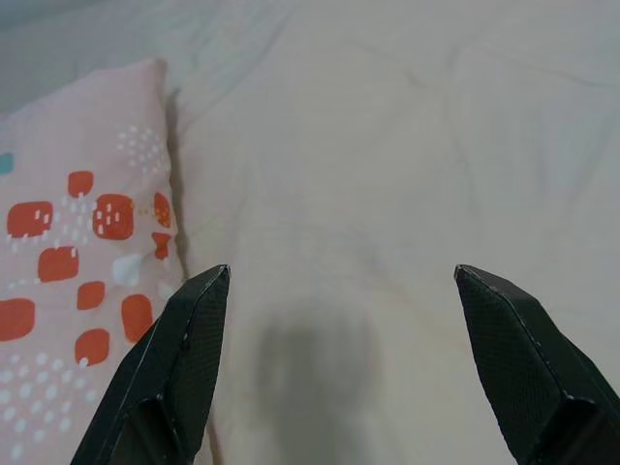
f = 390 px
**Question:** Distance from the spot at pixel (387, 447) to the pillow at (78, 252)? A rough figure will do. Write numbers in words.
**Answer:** Twenty-eight centimetres

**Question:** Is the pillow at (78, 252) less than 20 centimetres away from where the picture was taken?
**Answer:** No

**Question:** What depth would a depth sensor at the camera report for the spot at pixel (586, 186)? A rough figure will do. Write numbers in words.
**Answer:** Thirty-six centimetres

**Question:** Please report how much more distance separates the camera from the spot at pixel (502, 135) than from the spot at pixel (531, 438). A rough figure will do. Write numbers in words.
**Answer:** Thirty-three centimetres

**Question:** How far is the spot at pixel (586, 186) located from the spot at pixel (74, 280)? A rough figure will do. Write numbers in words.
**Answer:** Forty-four centimetres

